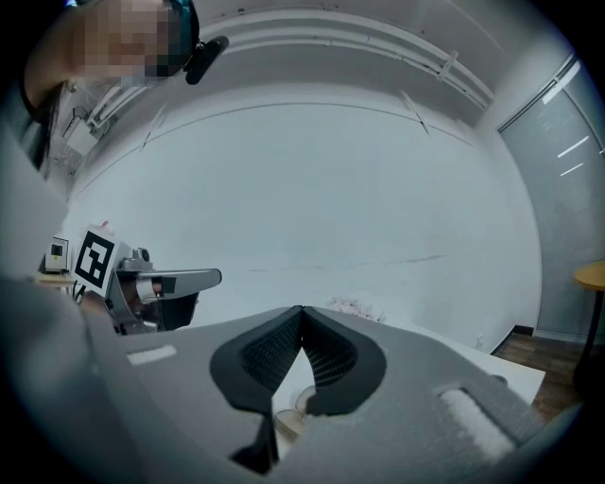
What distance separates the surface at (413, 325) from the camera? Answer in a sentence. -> The z-distance from the camera to the surface at (413, 325) is 0.521 m.
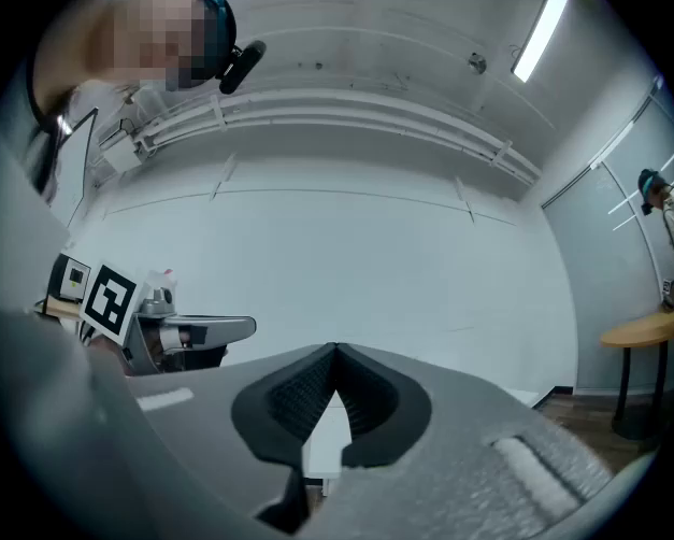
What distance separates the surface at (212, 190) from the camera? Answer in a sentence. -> The z-distance from the camera to the surface at (212, 190) is 1.179 m.
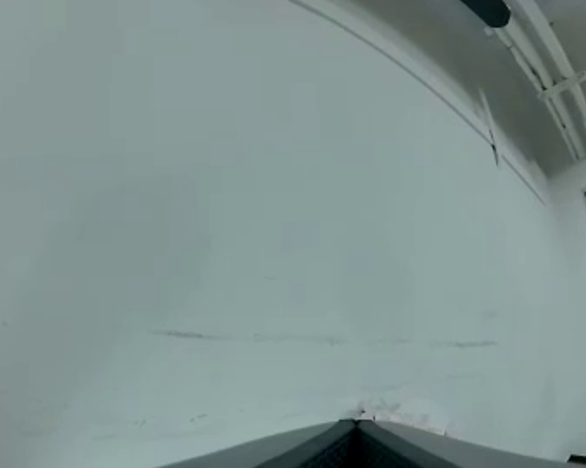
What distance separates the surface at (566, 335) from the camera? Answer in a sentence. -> The z-distance from the camera to the surface at (566, 335) is 1.082 m.
